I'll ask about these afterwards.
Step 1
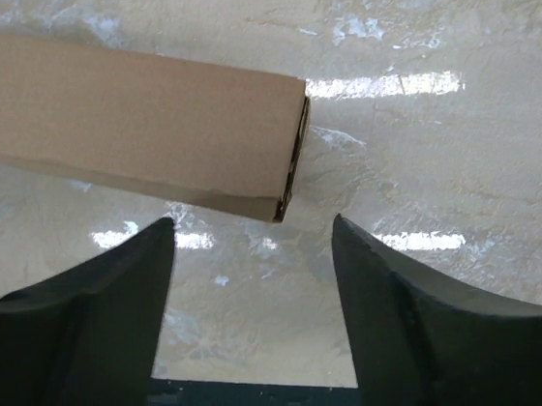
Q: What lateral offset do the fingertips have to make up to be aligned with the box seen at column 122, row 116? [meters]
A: About 0.050 m left.
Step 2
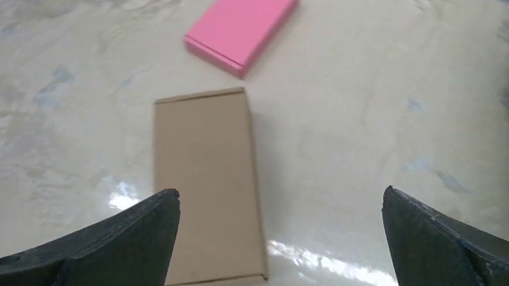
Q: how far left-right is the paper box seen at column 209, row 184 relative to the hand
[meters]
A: 0.064 m left or so.
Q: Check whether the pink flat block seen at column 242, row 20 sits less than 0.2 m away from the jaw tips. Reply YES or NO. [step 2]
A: NO
